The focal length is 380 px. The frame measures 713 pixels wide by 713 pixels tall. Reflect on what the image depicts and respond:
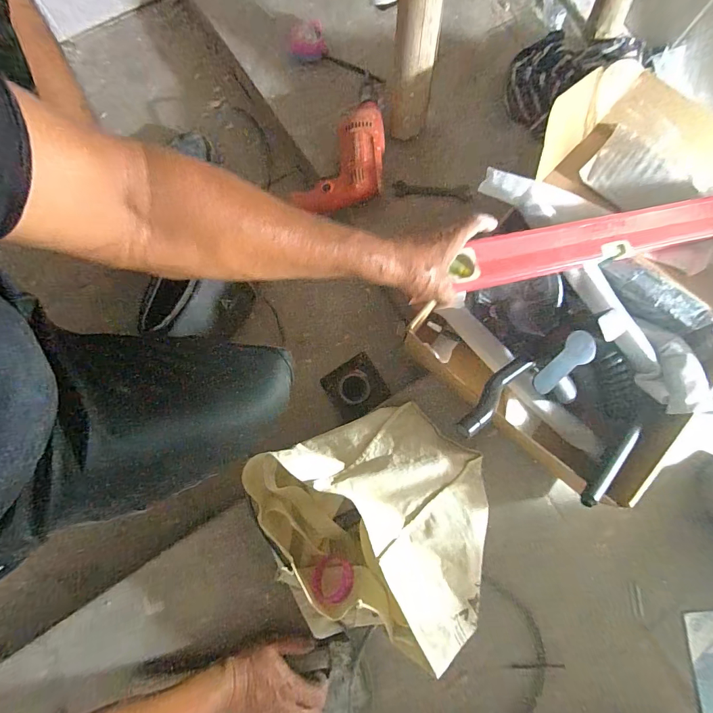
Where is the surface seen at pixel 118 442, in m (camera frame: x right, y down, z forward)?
(-0.266, 0.096, 0.424)

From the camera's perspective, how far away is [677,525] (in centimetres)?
55.4

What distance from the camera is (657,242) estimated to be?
522 mm

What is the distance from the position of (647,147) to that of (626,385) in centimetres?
41.6

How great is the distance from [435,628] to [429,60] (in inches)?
31.61

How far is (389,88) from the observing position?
2.357 ft

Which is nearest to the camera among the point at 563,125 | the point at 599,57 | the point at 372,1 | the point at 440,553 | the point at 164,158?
the point at 164,158

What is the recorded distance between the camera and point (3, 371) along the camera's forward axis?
297 millimetres

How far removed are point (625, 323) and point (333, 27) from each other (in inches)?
30.90

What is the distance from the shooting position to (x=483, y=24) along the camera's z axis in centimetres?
77.5

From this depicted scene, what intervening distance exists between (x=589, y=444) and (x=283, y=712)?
0.55m

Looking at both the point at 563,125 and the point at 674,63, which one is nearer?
the point at 563,125

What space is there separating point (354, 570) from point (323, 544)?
0.06 m

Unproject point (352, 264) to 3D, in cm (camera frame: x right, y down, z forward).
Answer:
(-0.4, -9.3, 38.6)

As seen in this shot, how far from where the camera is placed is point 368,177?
2.045ft

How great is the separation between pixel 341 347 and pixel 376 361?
74 millimetres

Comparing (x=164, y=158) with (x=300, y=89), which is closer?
(x=164, y=158)

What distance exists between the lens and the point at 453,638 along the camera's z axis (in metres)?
0.46

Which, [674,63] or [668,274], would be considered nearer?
[668,274]

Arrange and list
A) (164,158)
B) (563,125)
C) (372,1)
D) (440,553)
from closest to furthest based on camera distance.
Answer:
(164,158) < (440,553) < (563,125) < (372,1)

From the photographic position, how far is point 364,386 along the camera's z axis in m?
0.71

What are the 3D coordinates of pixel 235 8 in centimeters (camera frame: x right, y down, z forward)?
(-24.1, -69.4, 75.6)

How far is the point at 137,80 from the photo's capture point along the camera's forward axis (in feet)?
2.66
